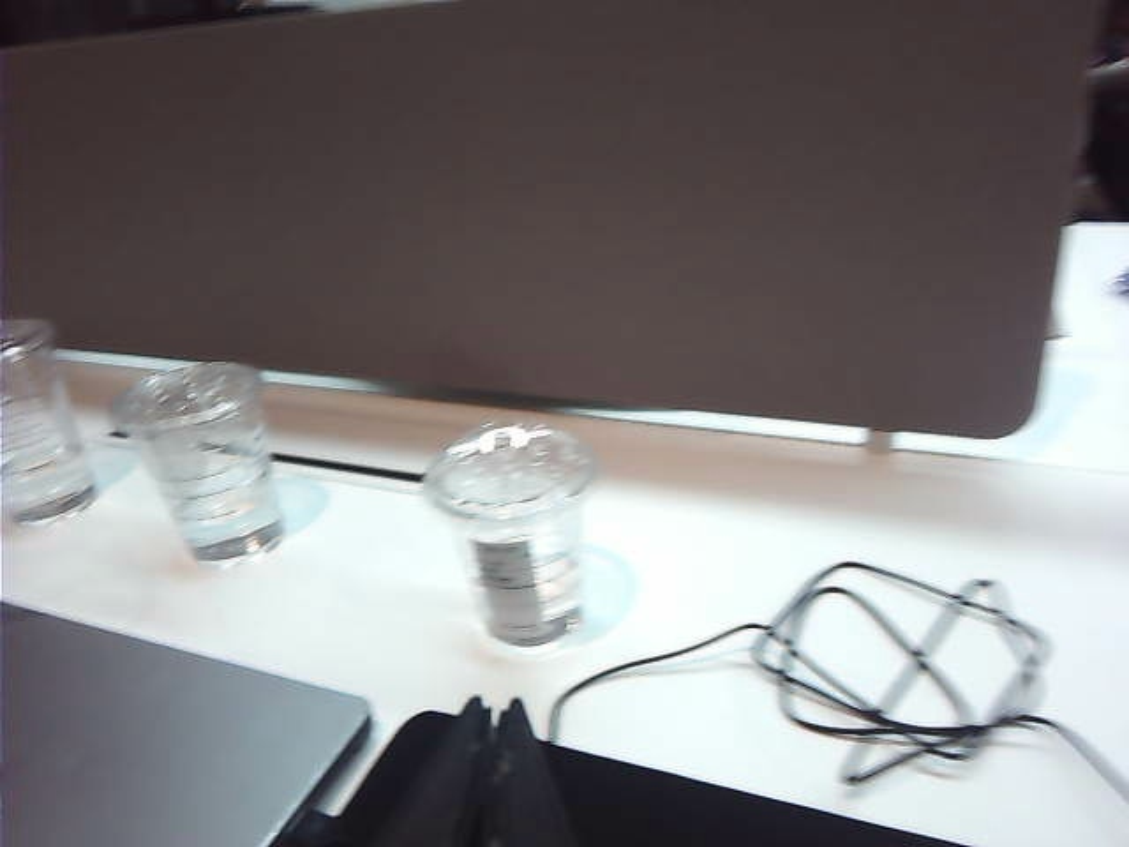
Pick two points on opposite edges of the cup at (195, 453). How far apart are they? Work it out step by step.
Real span ≈ 13.9 cm
Edge pixels: (182, 368), (213, 565)
Span in the image = √((213 - 182)² + (565 - 368)²) = 199 px
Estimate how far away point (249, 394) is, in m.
0.536
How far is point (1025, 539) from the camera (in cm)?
51.5
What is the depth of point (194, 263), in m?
0.796
